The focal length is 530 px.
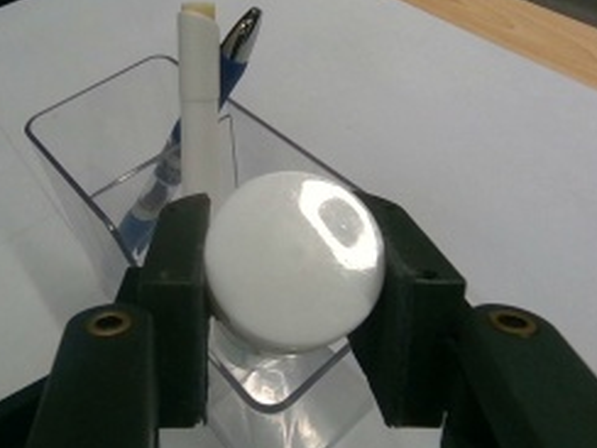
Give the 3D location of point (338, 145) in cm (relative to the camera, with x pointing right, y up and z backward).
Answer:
(2.2, 4.6, -31.3)

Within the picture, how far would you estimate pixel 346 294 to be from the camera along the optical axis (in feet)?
0.27

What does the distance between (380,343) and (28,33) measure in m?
0.42

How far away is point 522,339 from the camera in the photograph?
0.231 feet

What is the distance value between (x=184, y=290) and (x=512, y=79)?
0.33 metres

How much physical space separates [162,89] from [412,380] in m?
0.16

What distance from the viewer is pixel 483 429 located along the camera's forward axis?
0.07m

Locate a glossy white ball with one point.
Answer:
(294,258)

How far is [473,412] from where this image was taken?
72 mm

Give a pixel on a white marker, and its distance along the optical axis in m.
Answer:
[196, 99], 0.158 m

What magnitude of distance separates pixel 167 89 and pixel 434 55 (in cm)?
22.4

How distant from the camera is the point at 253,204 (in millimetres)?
86

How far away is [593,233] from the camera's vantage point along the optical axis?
0.28 m

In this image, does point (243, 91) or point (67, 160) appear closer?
point (67, 160)

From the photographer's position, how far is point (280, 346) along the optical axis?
82 mm

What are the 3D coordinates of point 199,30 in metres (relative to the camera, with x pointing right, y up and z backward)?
(-0.029, 0.056, -0.151)

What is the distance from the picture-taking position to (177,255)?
8.0cm

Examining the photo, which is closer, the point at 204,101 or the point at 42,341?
the point at 204,101

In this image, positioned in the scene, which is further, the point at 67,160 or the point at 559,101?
the point at 559,101
